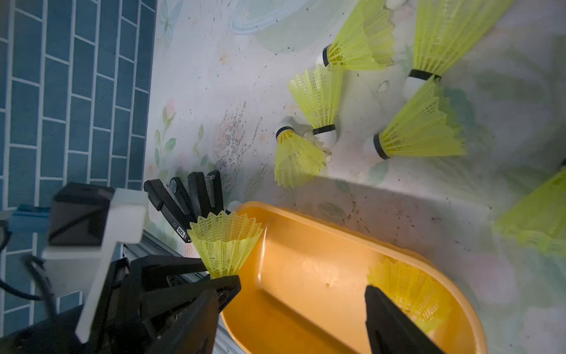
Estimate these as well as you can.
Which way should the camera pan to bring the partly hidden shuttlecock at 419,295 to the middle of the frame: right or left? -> Right
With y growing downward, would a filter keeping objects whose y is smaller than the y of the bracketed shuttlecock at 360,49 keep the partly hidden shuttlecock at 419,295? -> No
